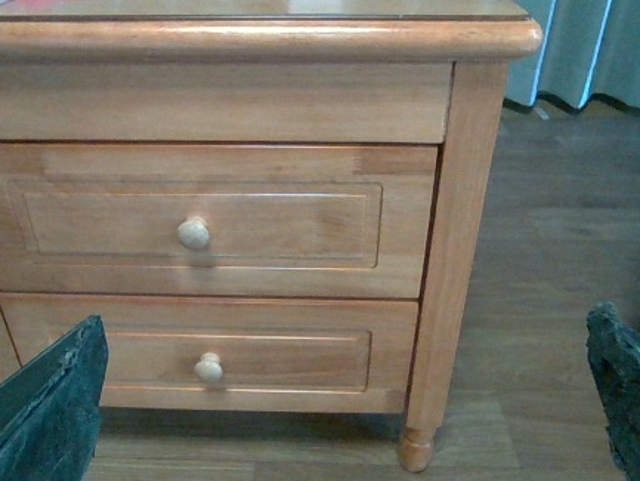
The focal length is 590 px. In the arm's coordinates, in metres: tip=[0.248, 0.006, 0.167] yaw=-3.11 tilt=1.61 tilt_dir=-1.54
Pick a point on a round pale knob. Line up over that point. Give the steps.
Round pale knob: pixel (195, 231)
Spot straight below the gripper: below the image
Error right in the image ≈ -0.086 m
Error up in the image ≈ 0.310 m
Image right, in the arm's axes = (cos(yaw), sin(yaw)) = (cos(-3.11), sin(-3.11)) = (-1.000, -0.032)
Image up, in the arm's axes = (-sin(yaw), cos(yaw)) = (0.032, -1.000)
Move = error right × image right + error up × image up = -0.086 × (-1.000, -0.032) + 0.310 × (0.032, -1.000) = (0.096, -0.307) m
New position = tip + move = (0.248, 0.006) + (0.096, -0.307) = (0.344, -0.301) m
Length of the move = √(0.096² + (-0.307)²) = 0.322 m
Lined up already (within 0.02 m)? 0.322 ≥ 0.02, so no
